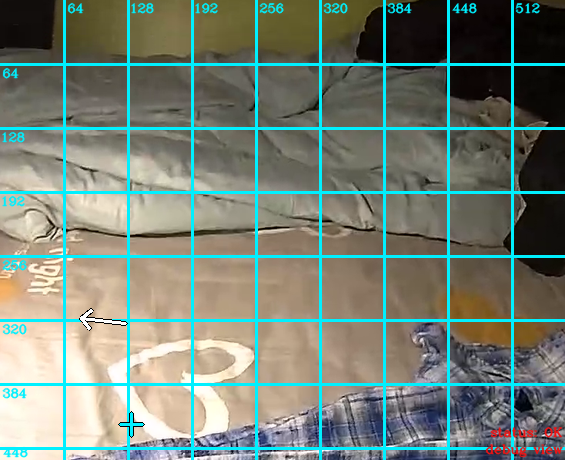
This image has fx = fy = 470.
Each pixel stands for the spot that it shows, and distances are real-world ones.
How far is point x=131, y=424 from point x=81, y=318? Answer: 15.5cm
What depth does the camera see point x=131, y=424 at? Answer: 29.3cm
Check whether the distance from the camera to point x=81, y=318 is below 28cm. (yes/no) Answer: no
